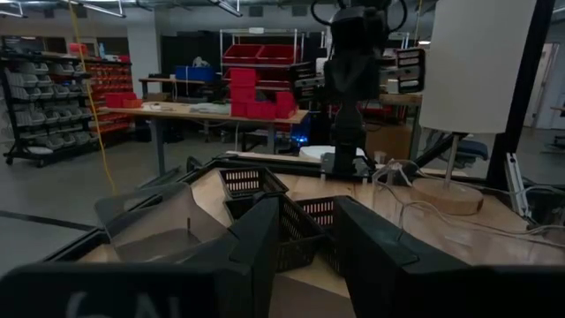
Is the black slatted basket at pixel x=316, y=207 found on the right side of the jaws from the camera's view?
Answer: Yes.
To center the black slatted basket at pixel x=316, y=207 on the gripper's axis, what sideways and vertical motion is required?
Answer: Right 1.7 in and down 7.4 in.
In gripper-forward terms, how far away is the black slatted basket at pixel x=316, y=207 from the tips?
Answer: Approximately 13.5 in.
